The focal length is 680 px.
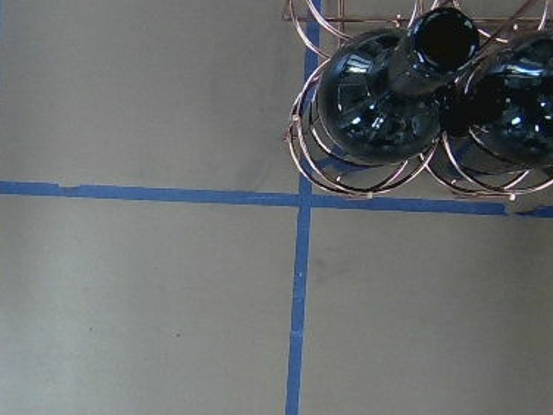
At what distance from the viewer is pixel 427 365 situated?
53.5 cm

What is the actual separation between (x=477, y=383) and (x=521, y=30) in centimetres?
27.2

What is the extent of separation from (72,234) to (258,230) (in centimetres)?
14.4

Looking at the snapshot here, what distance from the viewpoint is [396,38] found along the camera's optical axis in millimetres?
356

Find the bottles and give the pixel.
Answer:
(380,102)

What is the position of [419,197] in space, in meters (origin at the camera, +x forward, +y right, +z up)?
(0.533, 0.110, 0.007)

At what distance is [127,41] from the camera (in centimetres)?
51.9

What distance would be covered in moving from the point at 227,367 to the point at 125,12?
0.28 m

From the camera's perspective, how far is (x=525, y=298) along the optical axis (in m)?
0.54

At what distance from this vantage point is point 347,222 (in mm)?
530

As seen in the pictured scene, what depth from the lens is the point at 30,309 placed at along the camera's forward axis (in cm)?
51.7

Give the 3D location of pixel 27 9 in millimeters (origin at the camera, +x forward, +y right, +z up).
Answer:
(514, -189, 150)

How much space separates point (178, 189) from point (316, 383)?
187mm

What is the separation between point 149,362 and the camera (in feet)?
1.72

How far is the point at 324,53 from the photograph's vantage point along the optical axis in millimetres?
519
